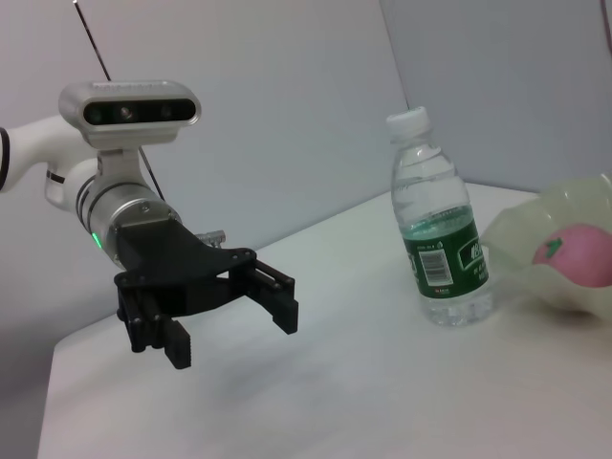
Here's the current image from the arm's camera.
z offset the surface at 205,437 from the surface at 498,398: 0.07m
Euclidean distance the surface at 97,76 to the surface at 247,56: 0.20m
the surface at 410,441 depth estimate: 0.37m
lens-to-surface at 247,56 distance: 0.81m
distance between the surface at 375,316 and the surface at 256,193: 0.37m
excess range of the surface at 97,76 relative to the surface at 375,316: 0.21m
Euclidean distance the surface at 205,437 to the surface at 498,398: 0.22m
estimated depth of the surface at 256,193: 0.86m
